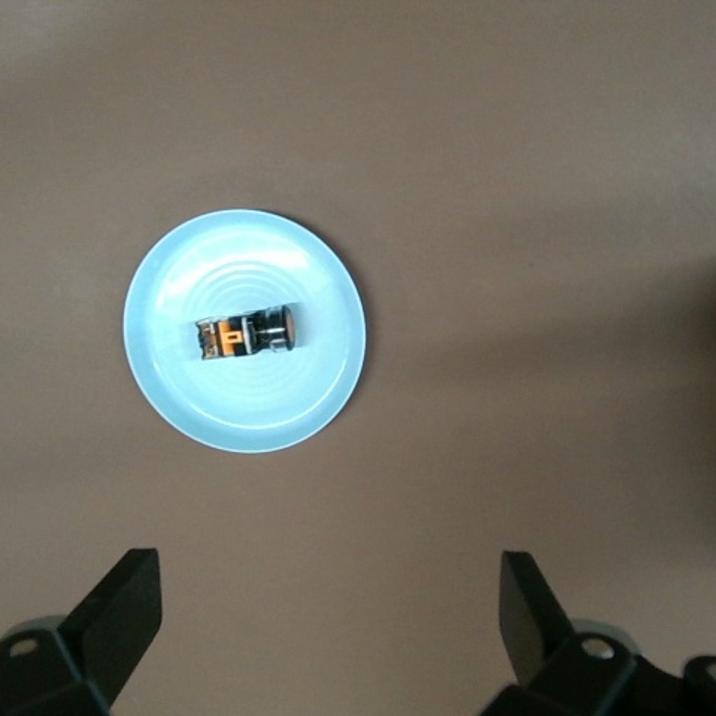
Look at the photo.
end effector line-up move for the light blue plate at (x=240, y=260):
Left 9 cm / up 12 cm
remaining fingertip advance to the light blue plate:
28 cm
